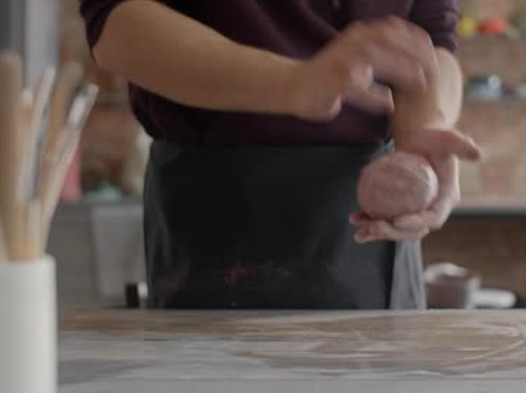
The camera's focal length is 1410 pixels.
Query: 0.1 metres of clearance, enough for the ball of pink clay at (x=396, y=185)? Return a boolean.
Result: true
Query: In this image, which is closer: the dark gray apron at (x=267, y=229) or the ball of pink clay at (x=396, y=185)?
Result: ball of pink clay
